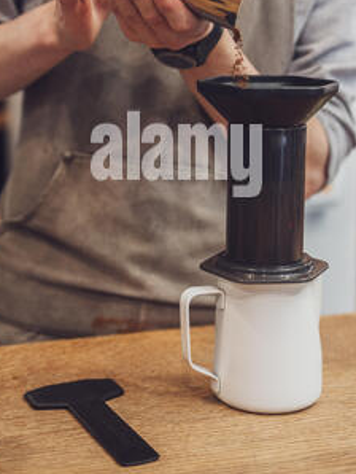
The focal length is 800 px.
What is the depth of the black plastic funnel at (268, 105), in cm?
81.6
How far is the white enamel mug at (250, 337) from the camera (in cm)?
85.2
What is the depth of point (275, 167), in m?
0.846
